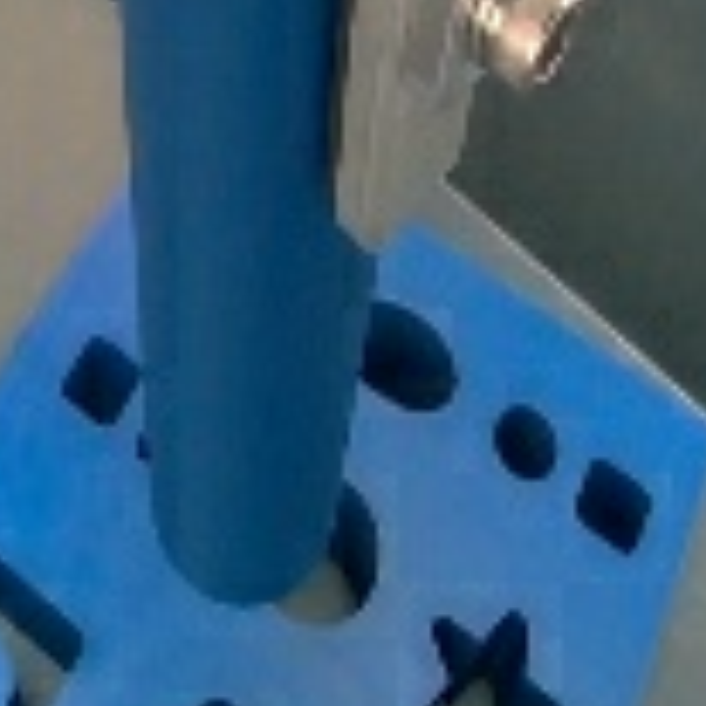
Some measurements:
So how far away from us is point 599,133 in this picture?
Somewhere near 44.5 centimetres.
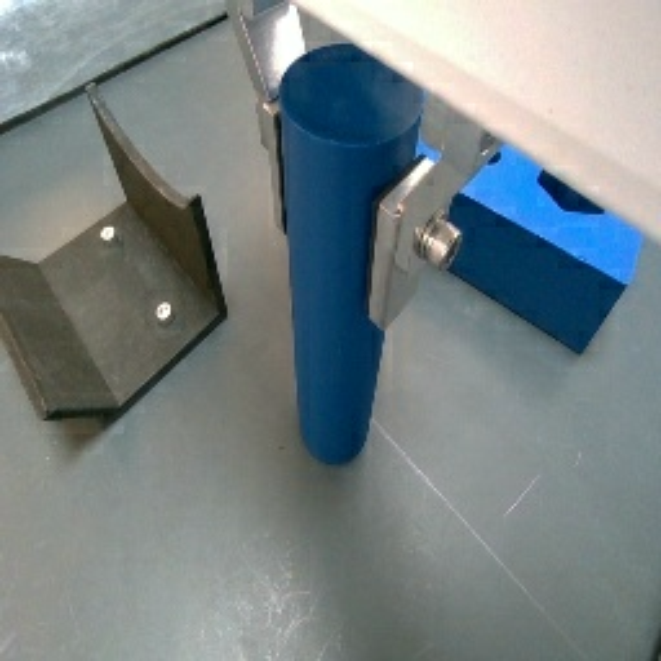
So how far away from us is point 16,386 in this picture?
Somewhere near 24.2 centimetres.
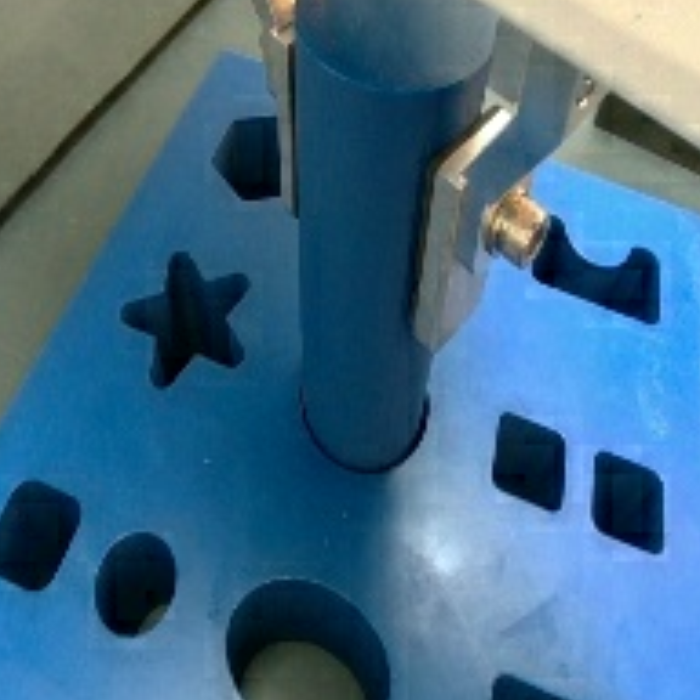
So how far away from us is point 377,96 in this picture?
Somewhere near 10.9 centimetres.
